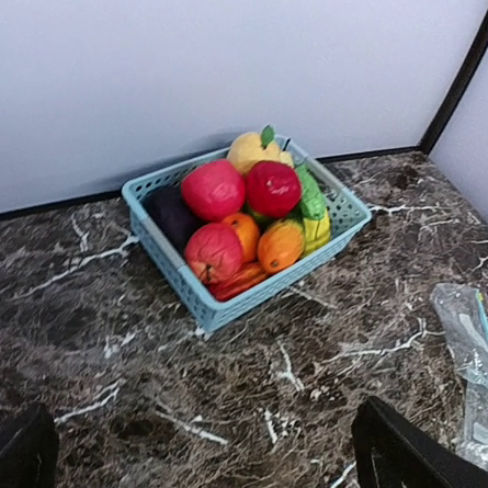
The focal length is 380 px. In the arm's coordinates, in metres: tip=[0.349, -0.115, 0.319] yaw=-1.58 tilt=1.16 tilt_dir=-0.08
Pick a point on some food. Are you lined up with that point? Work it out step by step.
Food: pixel (213, 191)
Where the gripper would land if it went straight down: (159, 484)
Offset right in the picture ≈ 0.040 m
Offset up in the picture ≈ 0.299 m
Picture right, in the arm's axes = (cos(yaw), sin(yaw)) = (cos(-1.58), sin(-1.58)) = (-0.009, -1.000)
Picture up, in the arm's axes = (-sin(yaw), cos(yaw)) = (1.000, -0.009)
Move = offset right · picture right + offset up · picture up = 0.040 · (-0.009, -1.000) + 0.299 · (1.000, -0.009) = (0.299, -0.043) m
New position = tip + move = (0.349, -0.115) + (0.299, -0.043) = (0.648, -0.158) m
Distance to move = √(0.299² + (-0.043)²) = 0.302 m
Lined up (within 0.02 m)? 0.302 ≥ 0.02, so no
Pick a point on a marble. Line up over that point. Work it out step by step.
Marble: pixel (45, 307)
Where the gripper would land if it went straight down: (159, 484)
Offset right in the picture ≈ -0.152 m
Offset up in the picture ≈ 0.197 m
Picture right, in the arm's axes = (cos(yaw), sin(yaw)) = (cos(-1.58), sin(-1.58)) = (-0.009, -1.000)
Picture up, in the arm's axes = (-sin(yaw), cos(yaw)) = (1.000, -0.009)
Move = offset right · picture right + offset up · picture up = -0.152 · (-0.009, -1.000) + 0.197 · (1.000, -0.009) = (0.198, 0.150) m
New position = tip + move = (0.349, -0.115) + (0.198, 0.150) = (0.547, 0.035) m
Distance to move = √(0.198² + 0.150²) = 0.248 m
Lined up to begin with (within 0.02 m)? 0.248 ≥ 0.02, so no
